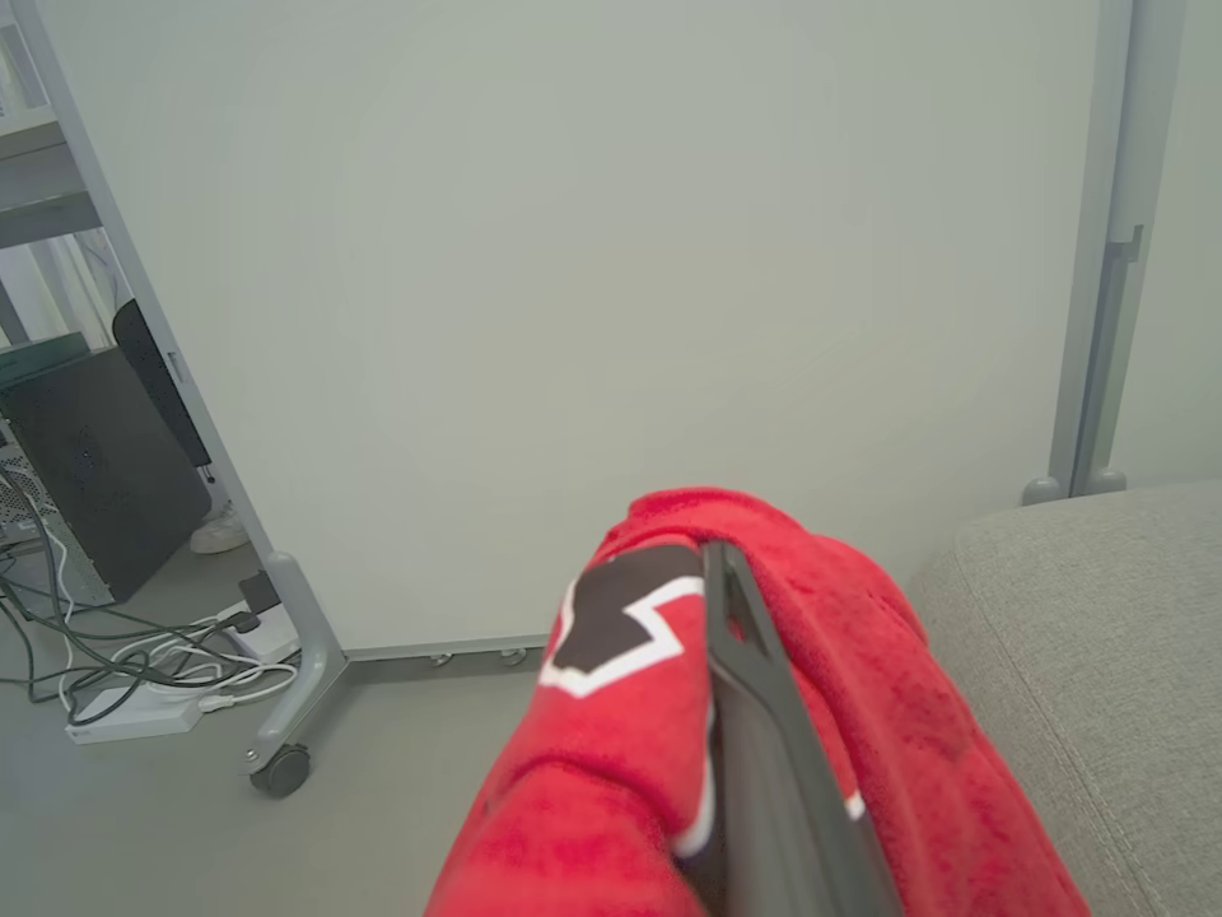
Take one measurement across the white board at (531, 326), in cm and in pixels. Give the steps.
True size ≈ 92.7 cm
Edge pixels: (171, 326), (1064, 326)
Size in pixels = 1064 − 171 = 893 px
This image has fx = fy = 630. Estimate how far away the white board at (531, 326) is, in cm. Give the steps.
Depth = focal length × true size / size in pixels = 630 × 92.7 / 893 = 65.4 cm
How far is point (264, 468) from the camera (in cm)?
72.7
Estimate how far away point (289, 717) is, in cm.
74.1
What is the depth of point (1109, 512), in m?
0.404
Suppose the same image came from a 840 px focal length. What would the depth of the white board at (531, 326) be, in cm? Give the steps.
Depth = focal length × true size / size in pixels = 840 × 92.7 / 893 = 87.2 cm
